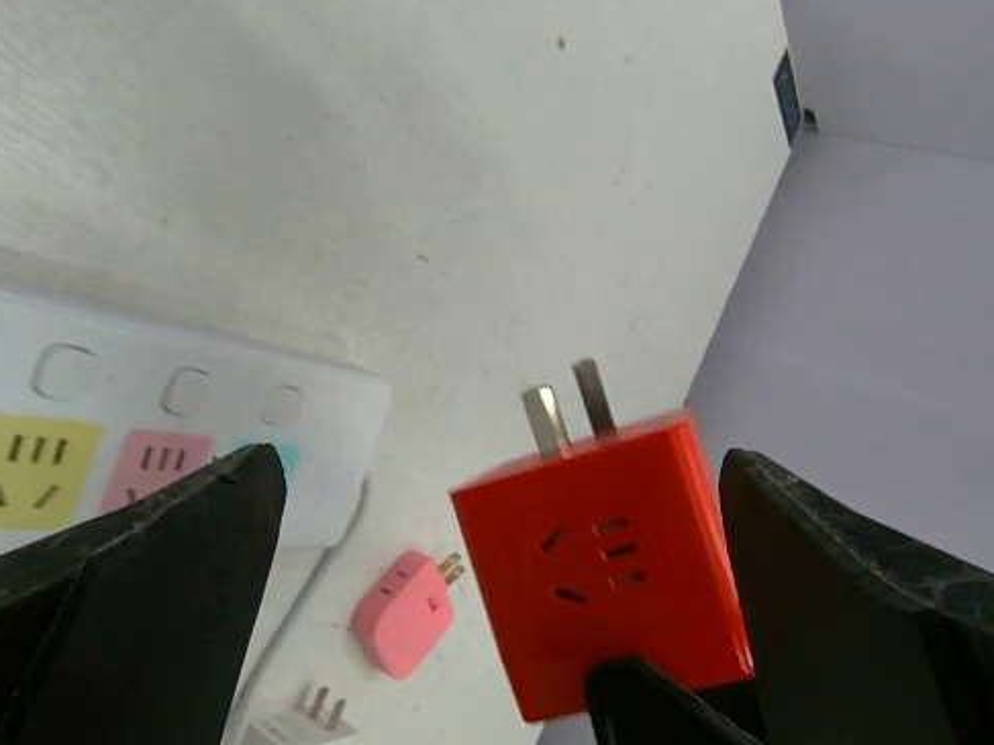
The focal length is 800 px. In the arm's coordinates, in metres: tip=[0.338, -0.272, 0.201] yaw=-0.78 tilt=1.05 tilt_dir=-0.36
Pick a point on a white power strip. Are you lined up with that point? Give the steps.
White power strip: at (41, 411)
Going straight down, the gripper lands at: (52, 293)
Error right in the picture: about -0.013 m
Error up in the picture: about -0.031 m
Picture right, in the arm's axes = (cos(yaw), sin(yaw)) = (cos(-0.78), sin(-0.78)) = (0.711, -0.703)
Picture up, in the arm's axes = (-sin(yaw), cos(yaw)) = (0.703, 0.711)
Move = error right * picture right + error up * picture up = -0.013 * (0.711, -0.703) + (-0.031) * (0.703, 0.711) = (-0.031, -0.013) m
Target = tip + move = (0.338, -0.272) + (-0.031, -0.013) = (0.307, -0.285) m
Length of the move = sqrt((-0.031)^2 + (-0.013)^2) = 0.034 m
Lined up (within 0.02 m)? 0.034 >= 0.02, so no
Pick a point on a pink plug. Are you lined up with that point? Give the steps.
Pink plug: at (405, 613)
Going straight down, the gripper lands at: (52, 293)
Error right in the picture: about 0.130 m
Error up in the picture: about -0.243 m
Picture right, in the arm's axes = (cos(yaw), sin(yaw)) = (cos(-0.78), sin(-0.78)) = (0.711, -0.703)
Picture up, in the arm's axes = (-sin(yaw), cos(yaw)) = (0.703, 0.711)
Move = error right * picture right + error up * picture up = 0.130 * (0.711, -0.703) + (-0.243) * (0.703, 0.711) = (-0.078, -0.264) m
Target = tip + move = (0.338, -0.272) + (-0.078, -0.264) = (0.260, -0.536) m
Length of the move = sqrt((-0.078)^2 + (-0.264)^2) = 0.275 m
Lined up (within 0.02 m)? 0.275 >= 0.02, so no
